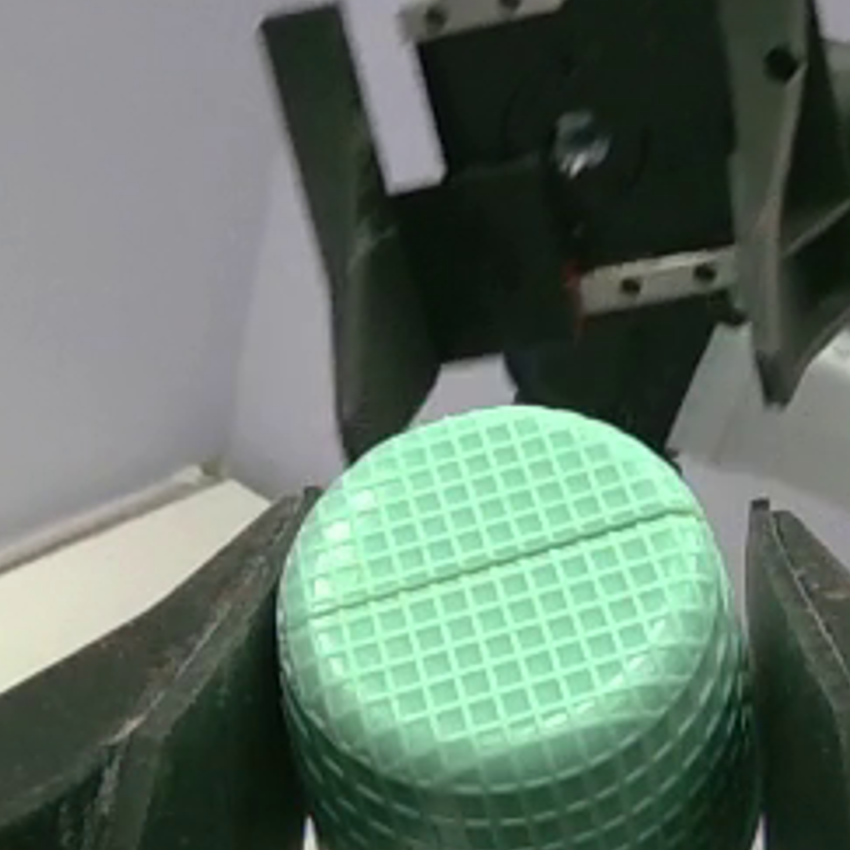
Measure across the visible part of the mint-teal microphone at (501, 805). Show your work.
Physical size ≈ 3.7 cm
Opposite edges: (316, 823), (759, 782)
Size in the image = √((759 - 316)² + (823 - 782)²) = 445 px
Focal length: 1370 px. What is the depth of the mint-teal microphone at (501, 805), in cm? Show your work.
Distance = focal length · physical size / size in the image = 1370 · 3.7 / 445 = 11.4 cm
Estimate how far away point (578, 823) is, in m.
0.10
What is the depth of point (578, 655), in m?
0.10
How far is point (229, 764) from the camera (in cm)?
10.0
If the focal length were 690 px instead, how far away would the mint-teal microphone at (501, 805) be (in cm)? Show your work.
Distance = focal length · physical size / size in the image = 690 · 3.7 / 445 = 5.7 cm
